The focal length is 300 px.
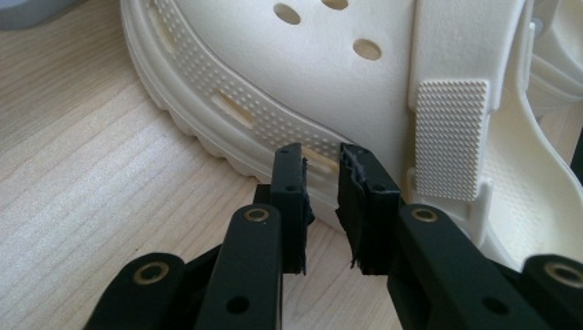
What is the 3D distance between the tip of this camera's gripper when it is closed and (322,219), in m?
0.036

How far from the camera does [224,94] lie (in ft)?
0.323

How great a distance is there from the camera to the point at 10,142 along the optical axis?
0.113 meters

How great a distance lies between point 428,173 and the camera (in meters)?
0.083

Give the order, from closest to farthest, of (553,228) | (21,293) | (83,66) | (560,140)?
(21,293) → (83,66) → (553,228) → (560,140)

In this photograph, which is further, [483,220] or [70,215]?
[70,215]

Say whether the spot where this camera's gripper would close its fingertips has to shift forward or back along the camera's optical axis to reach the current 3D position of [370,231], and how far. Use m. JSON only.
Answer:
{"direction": "back", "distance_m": 0.037}

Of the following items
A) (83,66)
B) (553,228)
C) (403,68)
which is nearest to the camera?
(403,68)

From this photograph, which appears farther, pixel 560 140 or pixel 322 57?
pixel 560 140

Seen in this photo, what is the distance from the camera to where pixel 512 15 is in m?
0.065

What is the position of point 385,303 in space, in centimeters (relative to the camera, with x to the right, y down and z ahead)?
(4.8, 7.1, 15.3)

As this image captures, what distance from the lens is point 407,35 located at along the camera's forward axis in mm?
76

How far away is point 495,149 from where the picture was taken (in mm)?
163

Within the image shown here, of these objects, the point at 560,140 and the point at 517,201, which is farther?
the point at 560,140

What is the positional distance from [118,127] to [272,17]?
0.278 ft

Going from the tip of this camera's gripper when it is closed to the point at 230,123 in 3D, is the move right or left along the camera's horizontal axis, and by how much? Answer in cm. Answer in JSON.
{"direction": "left", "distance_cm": 3.1}

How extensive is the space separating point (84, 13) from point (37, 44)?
0.024m

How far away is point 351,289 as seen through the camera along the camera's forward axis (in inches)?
5.83

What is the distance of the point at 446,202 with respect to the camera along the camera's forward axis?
87mm

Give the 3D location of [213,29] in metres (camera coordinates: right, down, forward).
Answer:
(-0.023, -0.041, 0.089)

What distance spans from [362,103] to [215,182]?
7.9cm

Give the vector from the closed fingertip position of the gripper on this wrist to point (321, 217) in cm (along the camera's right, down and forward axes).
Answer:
(0.4, 2.2, 2.5)

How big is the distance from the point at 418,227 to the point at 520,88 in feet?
0.348

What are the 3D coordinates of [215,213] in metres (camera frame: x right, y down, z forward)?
(-0.034, 0.022, 0.134)

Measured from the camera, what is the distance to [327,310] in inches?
5.57

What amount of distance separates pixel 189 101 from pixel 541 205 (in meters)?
0.192

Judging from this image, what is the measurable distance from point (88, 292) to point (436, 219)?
122 millimetres
